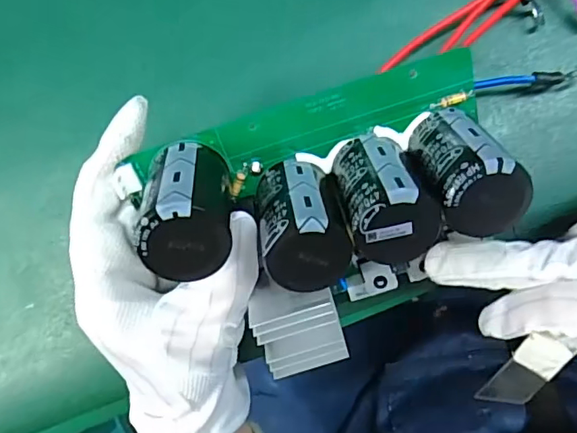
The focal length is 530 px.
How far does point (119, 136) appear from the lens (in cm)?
22.2

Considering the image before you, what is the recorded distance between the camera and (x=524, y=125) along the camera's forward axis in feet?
0.887

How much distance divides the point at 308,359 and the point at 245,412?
0.070 metres

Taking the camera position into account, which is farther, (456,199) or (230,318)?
(230,318)

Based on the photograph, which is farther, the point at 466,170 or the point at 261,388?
the point at 261,388

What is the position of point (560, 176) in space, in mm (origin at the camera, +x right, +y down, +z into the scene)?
(144, -21, 270)

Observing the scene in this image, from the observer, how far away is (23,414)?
333 millimetres

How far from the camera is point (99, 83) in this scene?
1.020 ft

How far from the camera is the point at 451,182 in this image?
0.194 metres

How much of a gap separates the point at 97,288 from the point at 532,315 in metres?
0.182

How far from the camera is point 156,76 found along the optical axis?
0.303 m

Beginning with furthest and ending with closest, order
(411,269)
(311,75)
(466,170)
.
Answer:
1. (311,75)
2. (411,269)
3. (466,170)

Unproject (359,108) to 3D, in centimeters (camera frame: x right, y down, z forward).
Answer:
(3.1, -4.7, 22.8)

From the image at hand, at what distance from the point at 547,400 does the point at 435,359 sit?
0.084 meters

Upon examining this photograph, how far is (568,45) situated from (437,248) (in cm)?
12.9

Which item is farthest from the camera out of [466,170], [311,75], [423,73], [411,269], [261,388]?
[261,388]

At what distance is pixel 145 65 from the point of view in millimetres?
303

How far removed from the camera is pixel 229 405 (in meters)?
0.271

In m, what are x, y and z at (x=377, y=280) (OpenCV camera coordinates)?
(0.043, 0.032, 0.255)

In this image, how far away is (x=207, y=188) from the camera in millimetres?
204

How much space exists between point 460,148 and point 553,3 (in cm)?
12.7

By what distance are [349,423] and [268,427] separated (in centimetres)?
7.3
